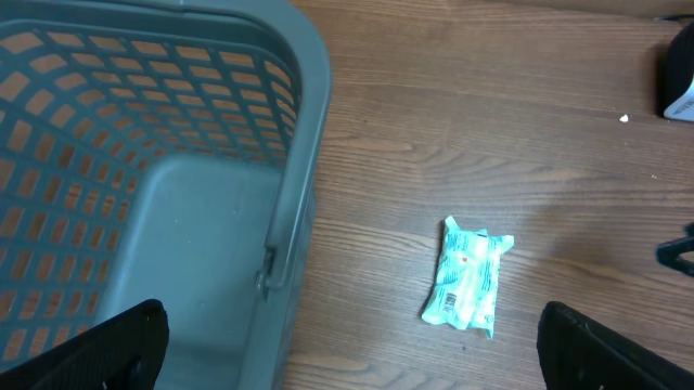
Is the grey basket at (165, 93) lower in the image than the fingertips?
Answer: No.
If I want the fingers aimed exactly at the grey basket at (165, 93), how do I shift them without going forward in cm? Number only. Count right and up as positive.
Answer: -16.7, +1.6
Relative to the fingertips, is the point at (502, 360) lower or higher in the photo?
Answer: Lower.
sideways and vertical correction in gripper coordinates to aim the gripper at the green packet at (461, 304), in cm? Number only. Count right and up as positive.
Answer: +12.8, -21.6
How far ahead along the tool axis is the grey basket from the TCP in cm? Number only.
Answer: 25.5
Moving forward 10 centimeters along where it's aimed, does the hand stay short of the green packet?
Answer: Yes.
